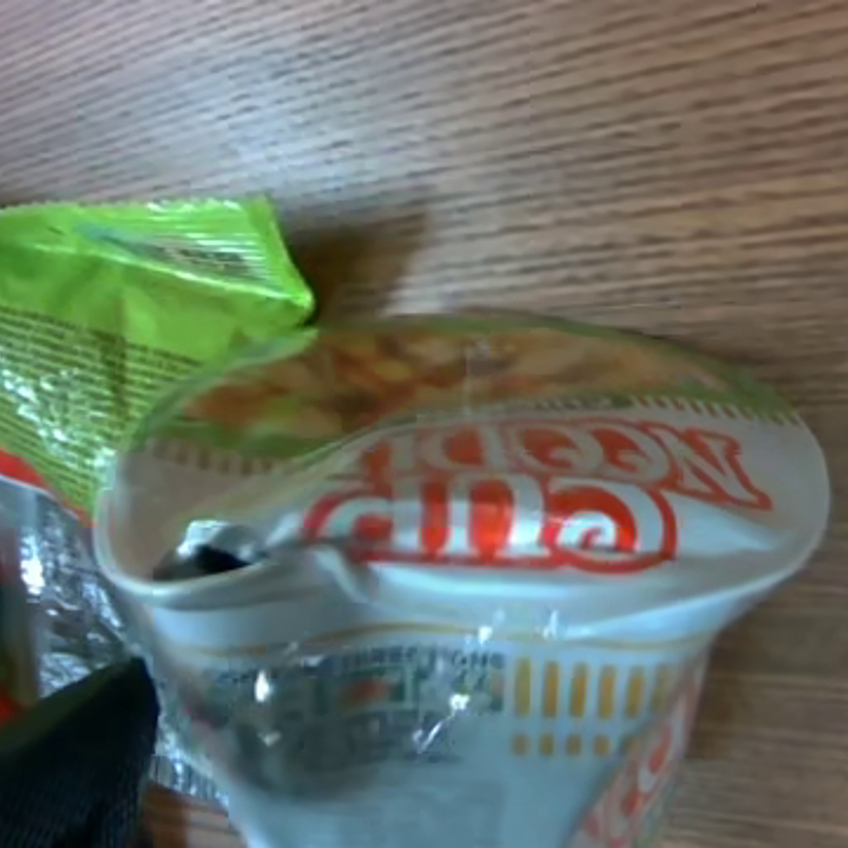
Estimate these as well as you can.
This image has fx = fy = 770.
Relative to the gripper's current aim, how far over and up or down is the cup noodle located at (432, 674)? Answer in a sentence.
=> The alignment correction needed for the cup noodle located at (432, 674) in the gripper's own frame is 0.009 meters to the left and 0.015 meters up.
